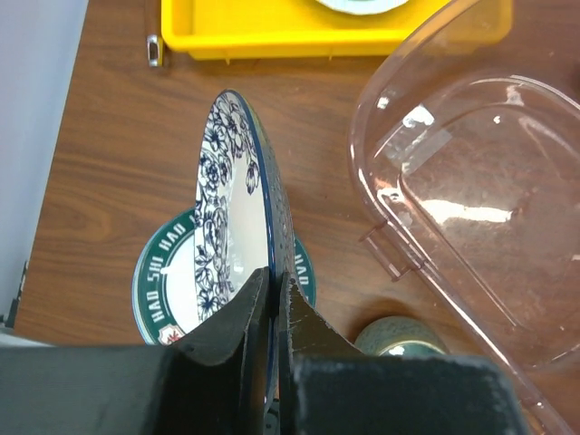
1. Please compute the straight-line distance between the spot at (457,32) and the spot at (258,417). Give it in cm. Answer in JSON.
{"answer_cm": 36.0}
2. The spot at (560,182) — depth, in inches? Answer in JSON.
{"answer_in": 16.4}
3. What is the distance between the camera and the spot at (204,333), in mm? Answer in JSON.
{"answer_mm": 82}
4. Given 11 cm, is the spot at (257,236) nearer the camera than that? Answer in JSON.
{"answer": false}
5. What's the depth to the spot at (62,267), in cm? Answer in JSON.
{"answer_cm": 44.1}
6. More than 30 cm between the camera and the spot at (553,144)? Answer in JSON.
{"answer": true}
